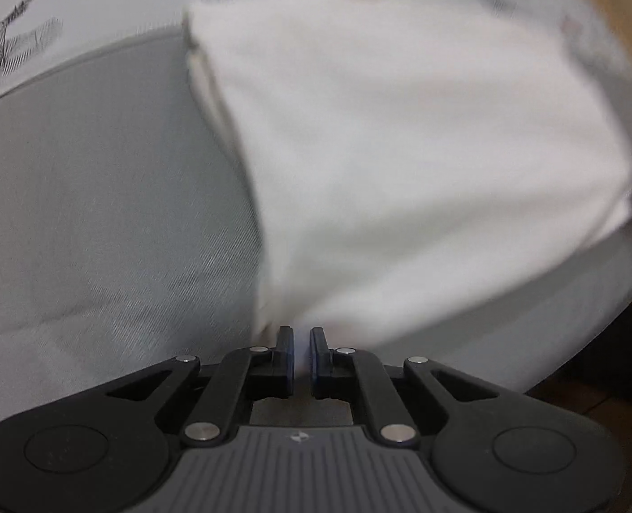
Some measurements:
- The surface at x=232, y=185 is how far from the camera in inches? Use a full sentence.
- The picture puts the surface at x=232, y=185 at a depth of 7.3in.
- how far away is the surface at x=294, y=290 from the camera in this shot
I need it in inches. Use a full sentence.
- Seen from the camera, the surface at x=294, y=290 lies at a depth of 6.9in.
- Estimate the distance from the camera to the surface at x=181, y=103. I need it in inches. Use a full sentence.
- The camera is separated from the surface at x=181, y=103 by 7.4in.
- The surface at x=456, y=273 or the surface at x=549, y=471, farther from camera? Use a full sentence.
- Comparing the surface at x=549, y=471 and the surface at x=456, y=273, the more distant object is the surface at x=456, y=273.
